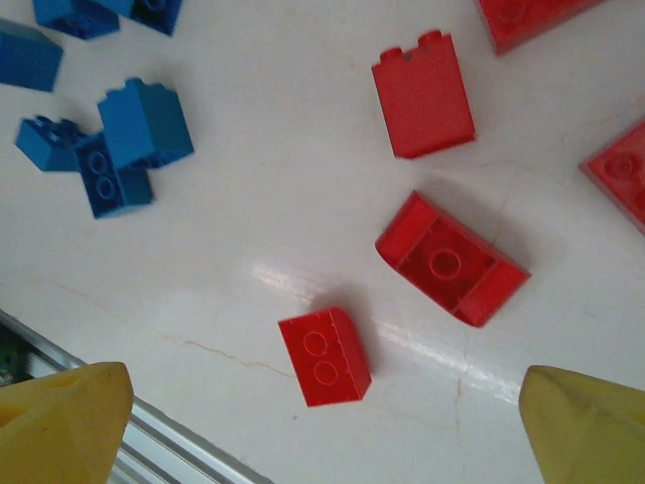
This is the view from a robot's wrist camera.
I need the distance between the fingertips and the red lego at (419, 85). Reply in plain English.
116 millimeters in a straight line.

